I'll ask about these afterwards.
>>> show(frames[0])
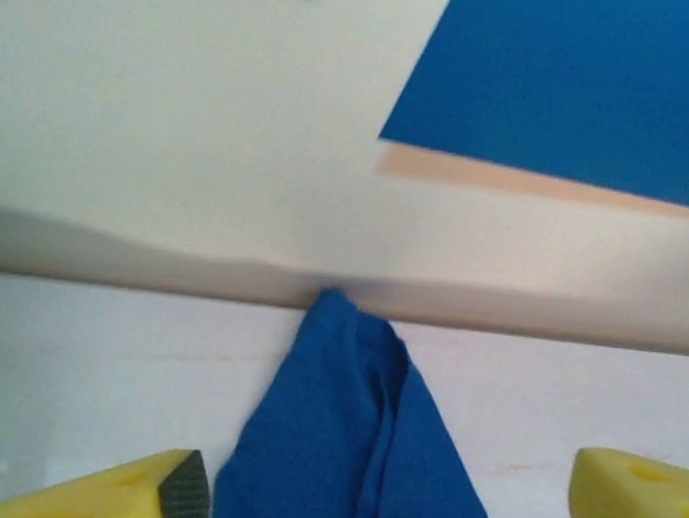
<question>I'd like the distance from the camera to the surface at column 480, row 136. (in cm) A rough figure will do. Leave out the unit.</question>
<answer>15</answer>
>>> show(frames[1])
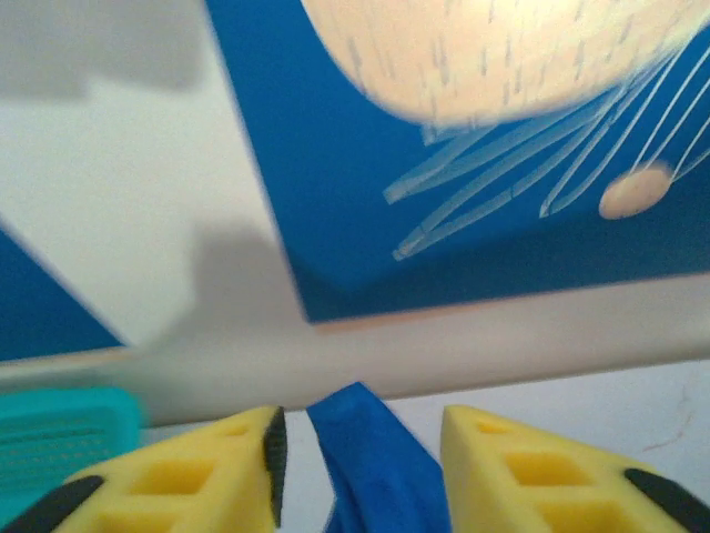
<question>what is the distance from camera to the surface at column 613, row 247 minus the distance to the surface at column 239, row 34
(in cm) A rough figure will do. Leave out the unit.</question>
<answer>11</answer>
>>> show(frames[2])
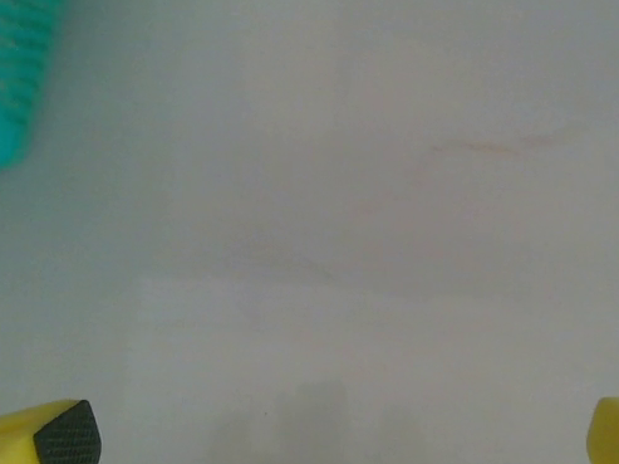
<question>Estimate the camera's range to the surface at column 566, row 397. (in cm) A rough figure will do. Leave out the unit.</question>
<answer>21</answer>
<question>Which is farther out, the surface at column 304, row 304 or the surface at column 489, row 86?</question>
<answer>surface at column 489, row 86</answer>
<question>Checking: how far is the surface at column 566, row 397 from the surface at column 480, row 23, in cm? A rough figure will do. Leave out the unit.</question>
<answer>20</answer>
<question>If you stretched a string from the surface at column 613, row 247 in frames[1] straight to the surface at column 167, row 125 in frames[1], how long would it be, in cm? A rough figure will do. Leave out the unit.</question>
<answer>25</answer>
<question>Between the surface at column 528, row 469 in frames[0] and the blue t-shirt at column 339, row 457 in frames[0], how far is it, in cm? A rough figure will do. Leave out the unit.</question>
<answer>10</answer>
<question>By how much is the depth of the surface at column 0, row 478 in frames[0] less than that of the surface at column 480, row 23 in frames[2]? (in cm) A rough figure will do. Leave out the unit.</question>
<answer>7</answer>
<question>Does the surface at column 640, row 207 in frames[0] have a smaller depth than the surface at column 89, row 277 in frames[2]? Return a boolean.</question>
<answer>True</answer>
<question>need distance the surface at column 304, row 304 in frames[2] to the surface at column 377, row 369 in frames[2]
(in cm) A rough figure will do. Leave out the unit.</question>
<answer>4</answer>
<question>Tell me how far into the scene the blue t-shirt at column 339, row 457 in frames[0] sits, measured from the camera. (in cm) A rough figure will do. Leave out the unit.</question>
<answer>24</answer>
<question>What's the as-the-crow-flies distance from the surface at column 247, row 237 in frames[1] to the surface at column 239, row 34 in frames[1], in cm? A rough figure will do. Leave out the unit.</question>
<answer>10</answer>
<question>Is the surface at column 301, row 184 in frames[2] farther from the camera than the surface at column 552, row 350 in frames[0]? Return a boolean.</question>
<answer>False</answer>
